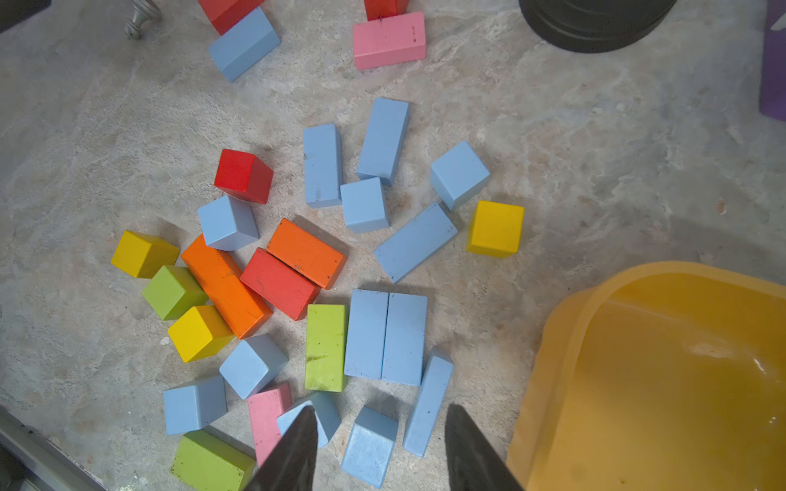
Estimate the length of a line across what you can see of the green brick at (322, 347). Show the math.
Real span ≈ 3.0 cm
Opposite edges: (306, 347), (344, 348)
Span in pixels = √((344 - 306)² + (348 - 347)²) = 38 px
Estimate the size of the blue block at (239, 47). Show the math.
Real span ≈ 6.3 cm
Opposite edges: (216, 66), (270, 23)
Span in pixels = √((270 - 216)² + (66 - 23)²) = 69 px
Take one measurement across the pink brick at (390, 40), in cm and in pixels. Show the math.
Real span ≈ 6.1 cm
Opposite edges: (353, 47), (425, 34)
Span in pixels = √((425 - 353)² + (47 - 34)²) = 73 px
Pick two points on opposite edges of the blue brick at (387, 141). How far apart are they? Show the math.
Real span ≈ 3.1 cm
Opposite edges: (365, 136), (402, 145)
Span in pixels = √((402 - 365)² + (145 - 136)²) = 38 px
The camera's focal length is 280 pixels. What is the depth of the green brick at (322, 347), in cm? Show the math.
Distance = focal length × real span / span in pixels = 280 × 3.0 / 38 = 22.1 cm
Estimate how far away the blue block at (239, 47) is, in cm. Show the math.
Distance = focal length × real span / span in pixels = 280 × 6.3 / 69 = 25.6 cm
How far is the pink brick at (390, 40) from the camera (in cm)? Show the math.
Distance = focal length × real span / span in pixels = 280 × 6.1 / 73 = 23.4 cm
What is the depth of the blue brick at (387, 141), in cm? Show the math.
Distance = focal length × real span / span in pixels = 280 × 3.1 / 38 = 22.8 cm
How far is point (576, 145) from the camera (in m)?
0.21
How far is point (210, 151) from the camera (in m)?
0.27
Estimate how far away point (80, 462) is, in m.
0.25
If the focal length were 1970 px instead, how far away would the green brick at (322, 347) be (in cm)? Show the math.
Distance = focal length × real span / span in pixels = 1970 × 3.0 / 38 = 155.5 cm
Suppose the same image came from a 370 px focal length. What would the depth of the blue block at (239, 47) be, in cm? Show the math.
Distance = focal length × real span / span in pixels = 370 × 6.3 / 69 = 33.8 cm
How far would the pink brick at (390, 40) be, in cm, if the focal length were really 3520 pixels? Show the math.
Distance = focal length × real span / span in pixels = 3520 × 6.1 / 73 = 294.1 cm
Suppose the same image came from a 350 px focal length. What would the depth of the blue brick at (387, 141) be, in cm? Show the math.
Distance = focal length × real span / span in pixels = 350 × 3.1 / 38 = 28.6 cm
